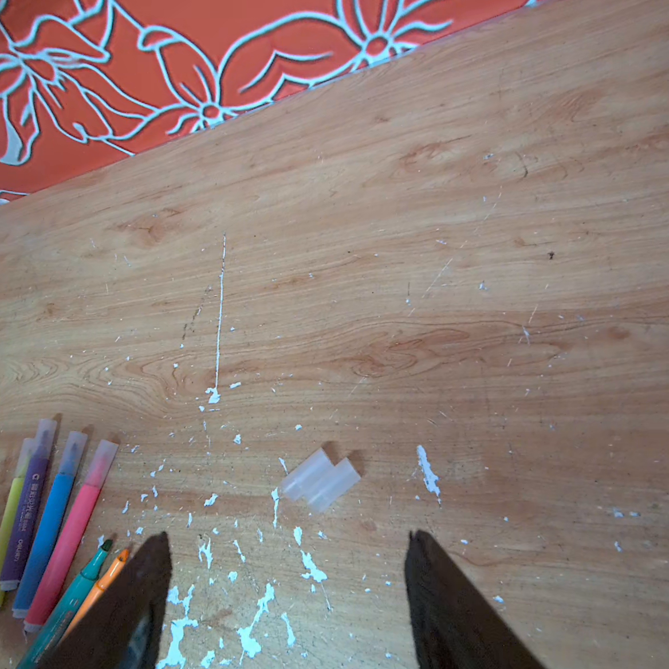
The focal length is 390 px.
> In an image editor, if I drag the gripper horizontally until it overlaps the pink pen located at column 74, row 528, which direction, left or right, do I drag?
left
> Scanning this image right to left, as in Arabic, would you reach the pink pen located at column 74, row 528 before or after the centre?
after
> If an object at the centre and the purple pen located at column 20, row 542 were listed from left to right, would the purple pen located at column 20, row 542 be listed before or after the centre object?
before
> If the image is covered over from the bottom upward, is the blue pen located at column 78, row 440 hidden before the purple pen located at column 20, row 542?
no
